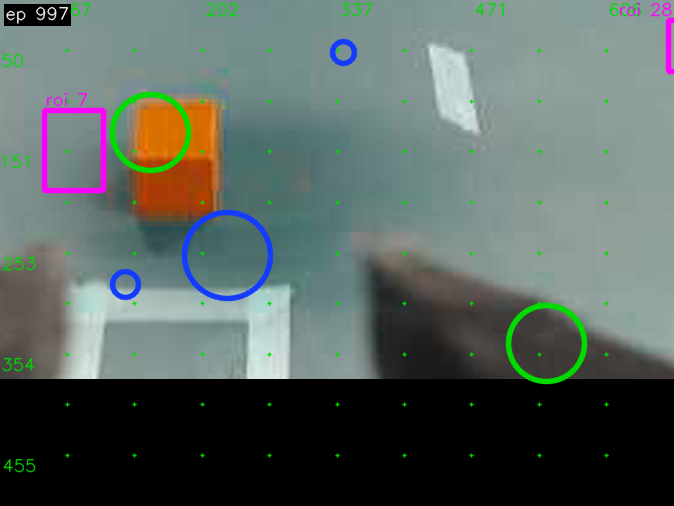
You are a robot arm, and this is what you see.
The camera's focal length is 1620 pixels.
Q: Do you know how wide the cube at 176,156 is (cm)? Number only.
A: 2.5
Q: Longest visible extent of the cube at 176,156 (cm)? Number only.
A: 3.7
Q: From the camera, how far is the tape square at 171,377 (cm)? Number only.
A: 44.9
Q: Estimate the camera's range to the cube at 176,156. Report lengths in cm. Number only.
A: 47.4
